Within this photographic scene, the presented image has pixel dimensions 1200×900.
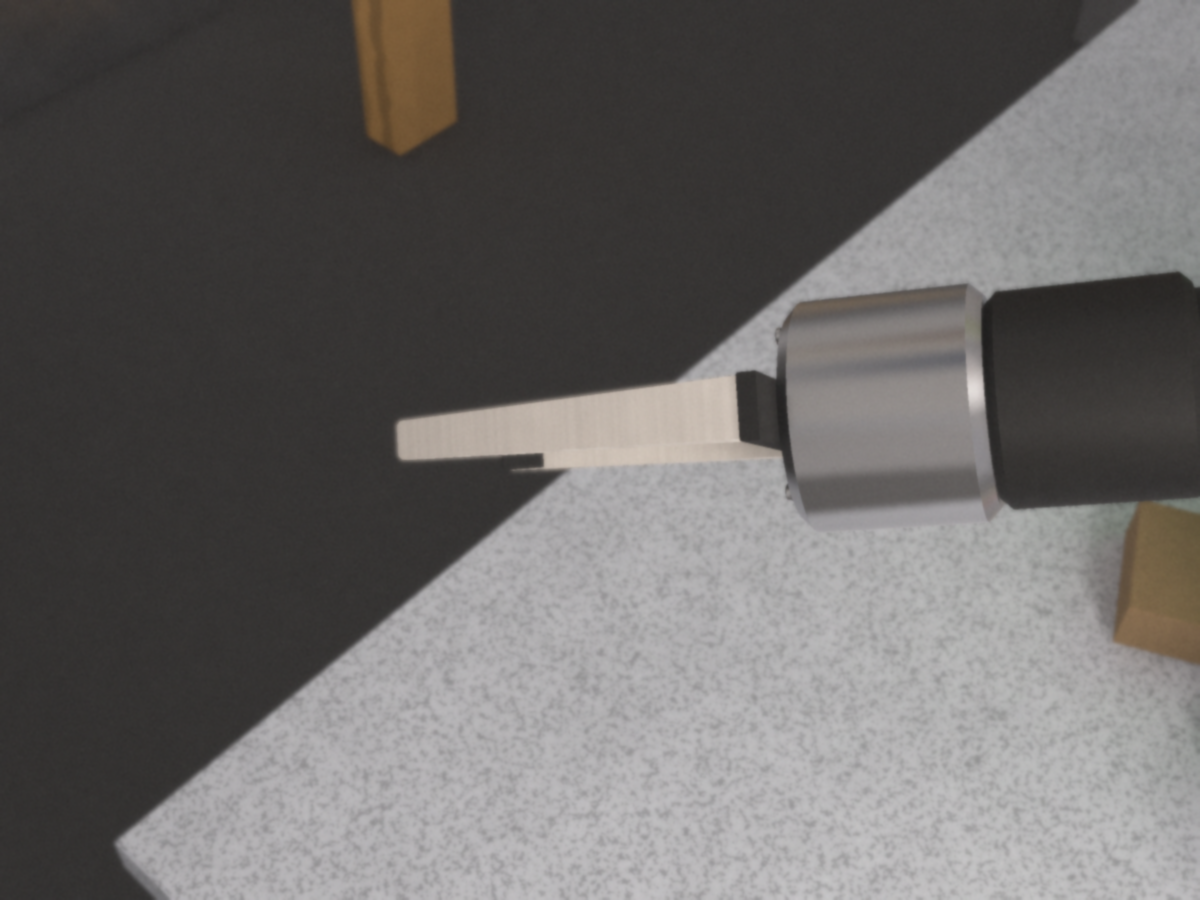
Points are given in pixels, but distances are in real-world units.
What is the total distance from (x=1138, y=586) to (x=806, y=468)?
477mm

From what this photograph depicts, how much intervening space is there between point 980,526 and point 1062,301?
1.658 ft

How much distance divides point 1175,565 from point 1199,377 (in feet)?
1.596

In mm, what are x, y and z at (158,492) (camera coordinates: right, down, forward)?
(-527, 51, 1823)

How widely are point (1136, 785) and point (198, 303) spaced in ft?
5.096

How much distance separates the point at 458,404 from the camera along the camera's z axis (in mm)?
1931

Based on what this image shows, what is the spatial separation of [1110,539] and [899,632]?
147 millimetres

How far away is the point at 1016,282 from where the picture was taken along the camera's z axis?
3.370 ft

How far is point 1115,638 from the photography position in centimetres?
82.6

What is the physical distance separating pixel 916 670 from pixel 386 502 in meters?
1.091

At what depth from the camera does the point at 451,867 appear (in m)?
0.734

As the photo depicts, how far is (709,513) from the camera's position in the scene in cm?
88.6

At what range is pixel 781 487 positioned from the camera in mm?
900

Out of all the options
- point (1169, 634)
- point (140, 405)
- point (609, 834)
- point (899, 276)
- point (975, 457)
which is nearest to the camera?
point (975, 457)

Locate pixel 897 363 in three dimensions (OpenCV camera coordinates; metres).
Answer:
(0.077, -0.022, 0.396)

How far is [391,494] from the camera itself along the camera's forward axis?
1.828m

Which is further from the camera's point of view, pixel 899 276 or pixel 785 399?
pixel 899 276

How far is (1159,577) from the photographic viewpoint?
820 mm

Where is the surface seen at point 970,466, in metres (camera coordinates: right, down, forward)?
(0.095, 0.004, 0.393)

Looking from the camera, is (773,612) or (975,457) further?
(773,612)

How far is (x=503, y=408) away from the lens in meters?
0.419

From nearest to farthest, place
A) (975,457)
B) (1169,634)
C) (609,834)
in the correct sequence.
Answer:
(975,457) < (609,834) < (1169,634)
